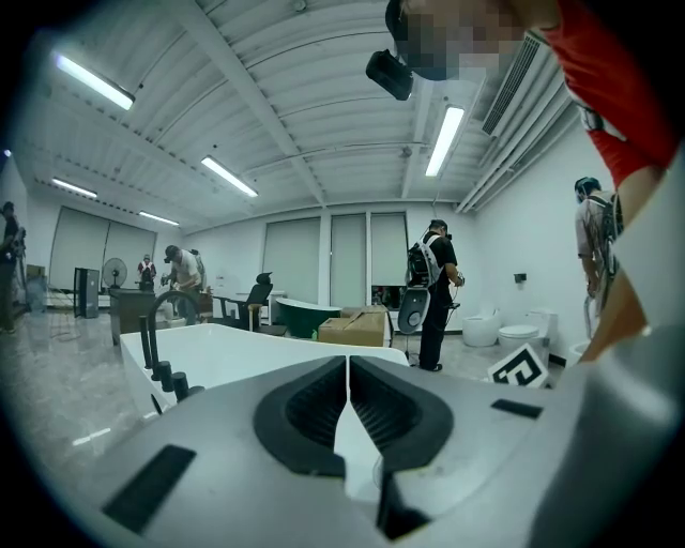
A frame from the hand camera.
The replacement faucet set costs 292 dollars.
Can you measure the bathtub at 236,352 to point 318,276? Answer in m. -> About 2.58 meters
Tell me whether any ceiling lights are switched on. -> Yes, several long ceiling lights are on.
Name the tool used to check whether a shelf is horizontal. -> A spirit level
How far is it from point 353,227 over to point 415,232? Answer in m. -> About 1.32 meters
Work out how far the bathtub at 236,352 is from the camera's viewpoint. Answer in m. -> About 0.94 meters
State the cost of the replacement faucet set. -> The replacement faucet set costs 292 dollars.
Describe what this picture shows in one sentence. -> A fisheye view over a gripper shows a large white room with bathtubs, toilets, cardboard boxes and several people, some of them wearing backpacks.
